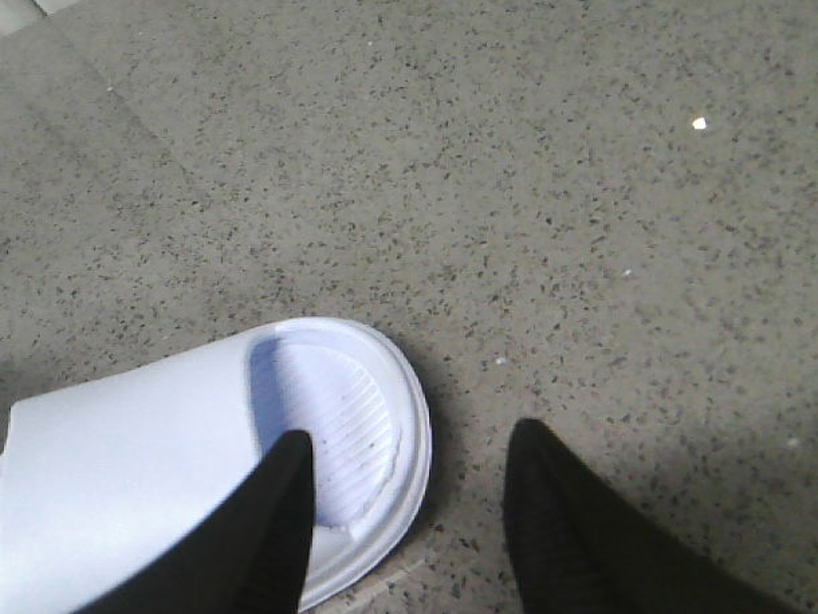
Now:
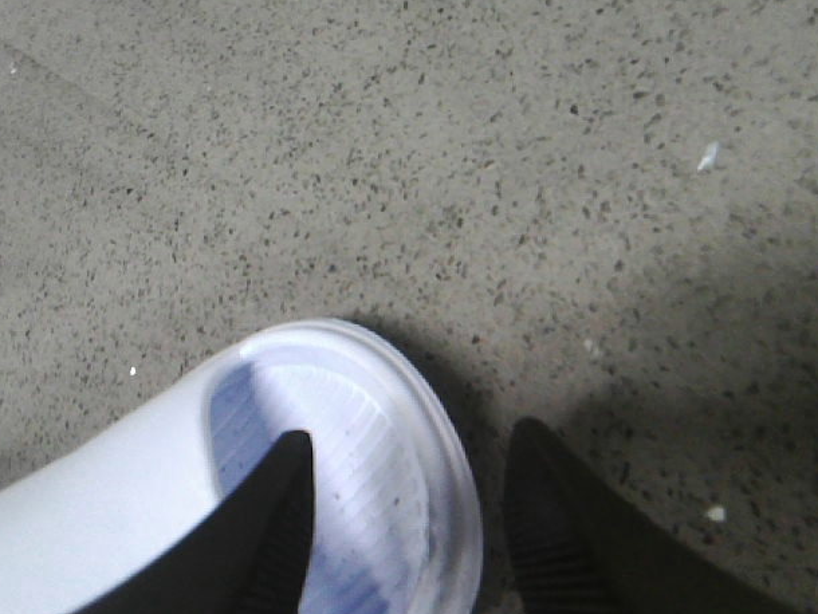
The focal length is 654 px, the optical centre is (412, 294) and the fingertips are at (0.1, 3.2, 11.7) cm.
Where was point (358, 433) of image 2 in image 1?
[352, 398]
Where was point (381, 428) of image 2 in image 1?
[371, 395]
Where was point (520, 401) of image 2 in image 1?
[471, 405]
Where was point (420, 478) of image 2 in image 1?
[394, 430]
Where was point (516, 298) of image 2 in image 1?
[483, 335]
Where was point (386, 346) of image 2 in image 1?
[387, 343]
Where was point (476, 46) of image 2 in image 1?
[491, 164]
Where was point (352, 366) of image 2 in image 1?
[362, 348]
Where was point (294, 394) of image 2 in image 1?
[308, 365]
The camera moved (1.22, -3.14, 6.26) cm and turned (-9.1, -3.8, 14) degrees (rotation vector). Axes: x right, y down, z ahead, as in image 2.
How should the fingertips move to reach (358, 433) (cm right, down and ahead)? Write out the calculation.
Same point in image 1: (352, 398)
Lens distortion: small
Without the rotation = (352, 398) rotated by (9.1, 3.8, -14) degrees = (410, 300)
Parallax in y = 300 - 433 = -133 px
Pixels from centre = 300 - 294 = 6 px
Depth = (focal length * move down - pixels from centre * move ahead) / parallax = (654 * (-3.14) - 6 * 6.26) / (-133) = (-2053.56 - 37.56) / (-133) = -2091.12 / (-133) = 15.7 cm
Right of the camera = (x - centre x) * depth / focal length = (358 - 412) * 15.7 / 654 = -1.3 cm
Down from the camera = (y - centre y) * depth / focal length = (433 - 294) * 15.7 / 654 = 3.3 cm
From the fingertips = (right, down, depth) - fingertips = (-1.3, 3.3, 15.7) - (0.1, 3.2, 11.7) = (-1.4, 0.1, 4.0) cm
Between the fingers? no
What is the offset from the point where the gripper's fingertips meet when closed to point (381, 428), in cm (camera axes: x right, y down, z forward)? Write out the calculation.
Same point in image 1: (371, 395)
Lens distortion: small
Without the rotation = (371, 395) rotated by (9.1, 3.8, -14) degrees = (427, 293)
Parallax in y = 293 - 428 = -135 px
Pixels from centre = 293 - 294 = -1 px
Depth = (focal length * move down - pixels from centre * move ahead) / parallax = (654 * (-3.14) - (-1) * 6.26) / (-135) = (-2053.56 - (-6.26)) / (-135) = -2047.3 / (-135) = 15.2 cm
Right of the camera = (x - centre x) * depth / focal length = (381 - 412) * 15.2 / 654 = -0.7 cm
Down from the camera = (y - centre y) * depth / focal length = (428 - 294) * 15.2 / 654 = 3.1 cm
From the fingertips = (right, down, depth) - fingertips = (-0.7, 3.1, 15.2) - (0.1, 3.2, 11.7) = (-0.8, -0.1, 3.5) cm
Between the fingers? no
